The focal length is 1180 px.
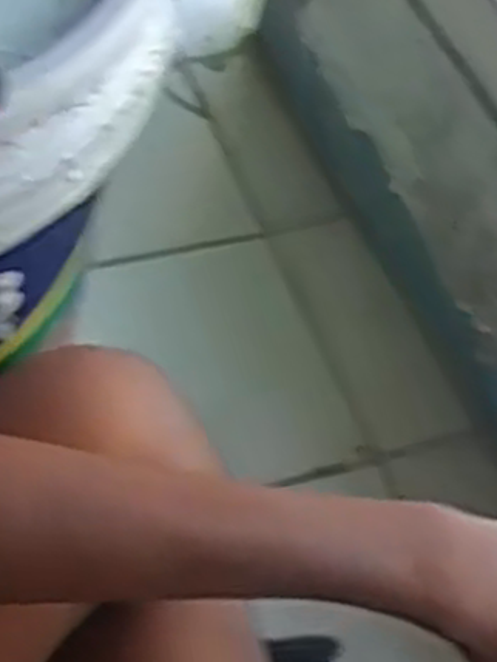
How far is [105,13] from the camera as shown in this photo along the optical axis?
1.444 feet

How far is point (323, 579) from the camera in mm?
473

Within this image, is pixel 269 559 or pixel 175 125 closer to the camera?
pixel 269 559

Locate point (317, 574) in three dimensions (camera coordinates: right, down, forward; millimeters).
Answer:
(26, 95, 473)

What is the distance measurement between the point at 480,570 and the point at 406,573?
29 millimetres

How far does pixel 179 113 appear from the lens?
0.95 m

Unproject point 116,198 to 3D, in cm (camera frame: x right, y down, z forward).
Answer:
(-11.0, -11.0, 96.7)

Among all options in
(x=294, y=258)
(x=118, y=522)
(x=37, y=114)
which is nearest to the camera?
(x=37, y=114)

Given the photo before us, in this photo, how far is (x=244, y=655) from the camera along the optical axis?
0.54 m

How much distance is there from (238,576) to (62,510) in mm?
75

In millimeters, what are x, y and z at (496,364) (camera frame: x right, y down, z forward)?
(173, 23, 857)

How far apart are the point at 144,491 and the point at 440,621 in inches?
4.87

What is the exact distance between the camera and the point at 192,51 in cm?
98.9

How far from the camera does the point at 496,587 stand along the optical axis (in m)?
0.47

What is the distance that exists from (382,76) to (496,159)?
132 millimetres

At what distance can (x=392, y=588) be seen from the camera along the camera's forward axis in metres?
0.47

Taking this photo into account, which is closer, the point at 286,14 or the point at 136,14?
the point at 136,14

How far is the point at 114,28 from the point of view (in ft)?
1.44

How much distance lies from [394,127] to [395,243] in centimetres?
8.3

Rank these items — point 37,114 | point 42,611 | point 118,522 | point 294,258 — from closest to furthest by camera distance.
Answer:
point 37,114, point 118,522, point 42,611, point 294,258

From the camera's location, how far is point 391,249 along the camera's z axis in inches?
34.27
